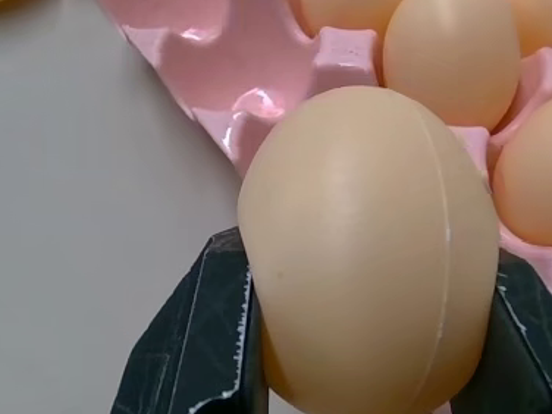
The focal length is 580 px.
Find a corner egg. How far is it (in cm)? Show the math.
Location: (452, 47)
Edge pixels: (395, 10), (517, 84)
Apparent size = sqrt((517 - 395)^2 + (84 - 10)^2) = 143 px
Physical size: about 4.2 cm
Distance = focal length * physical size / apparent size = 580 * 4.2 / 143 = 17.0 cm
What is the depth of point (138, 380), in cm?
6.3
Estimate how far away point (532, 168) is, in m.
0.148
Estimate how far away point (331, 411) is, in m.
0.073
